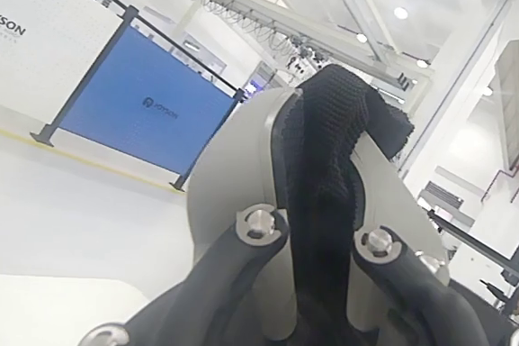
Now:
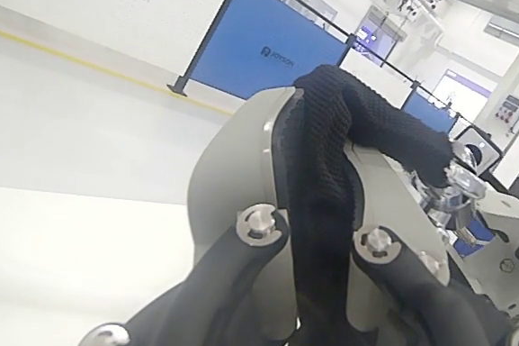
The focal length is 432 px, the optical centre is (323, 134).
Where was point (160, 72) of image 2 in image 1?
[23, 119]
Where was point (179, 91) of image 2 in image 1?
[44, 141]
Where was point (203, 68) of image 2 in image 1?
[75, 117]
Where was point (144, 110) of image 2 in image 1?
[2, 160]
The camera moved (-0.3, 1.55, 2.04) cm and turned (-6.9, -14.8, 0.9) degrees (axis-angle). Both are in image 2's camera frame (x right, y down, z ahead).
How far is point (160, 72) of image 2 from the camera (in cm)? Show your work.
Same point in image 1: (23, 119)
Lens distortion: too large to triangulate
Estimated depth ≈ 351.1 cm
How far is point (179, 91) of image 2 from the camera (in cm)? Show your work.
Same point in image 1: (44, 141)
Lens distortion: too large to triangulate
Estimated depth ≈ 348.1 cm
